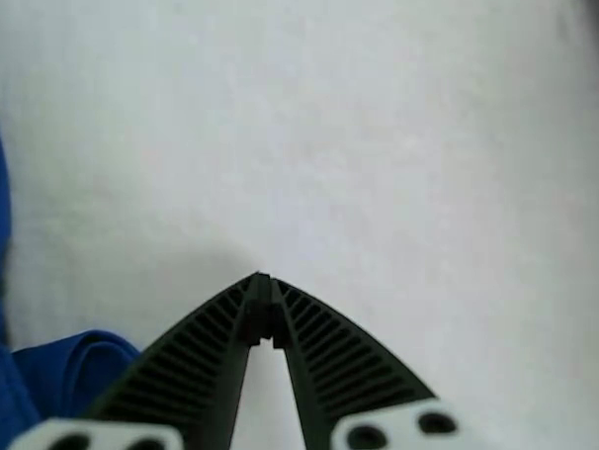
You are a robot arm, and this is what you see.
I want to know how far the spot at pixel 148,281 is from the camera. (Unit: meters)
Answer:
approx. 0.15 m
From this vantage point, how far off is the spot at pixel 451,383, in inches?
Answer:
approx. 6 in
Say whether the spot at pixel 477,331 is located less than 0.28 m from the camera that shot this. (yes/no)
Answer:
yes
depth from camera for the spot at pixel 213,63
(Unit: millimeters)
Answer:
approx. 150 mm
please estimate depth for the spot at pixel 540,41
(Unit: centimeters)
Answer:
approx. 14 cm
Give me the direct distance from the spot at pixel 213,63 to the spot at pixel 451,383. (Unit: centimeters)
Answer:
approx. 13 cm
